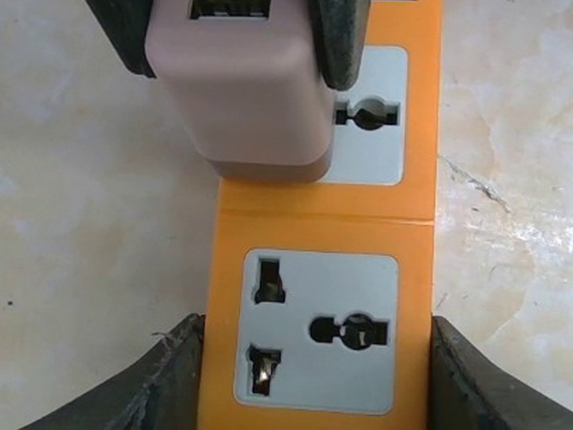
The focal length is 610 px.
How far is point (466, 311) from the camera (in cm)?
16.1
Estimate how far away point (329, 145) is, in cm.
12.2
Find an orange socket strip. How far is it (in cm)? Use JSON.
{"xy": [312, 218], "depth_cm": 13.4}
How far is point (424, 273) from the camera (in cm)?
13.1
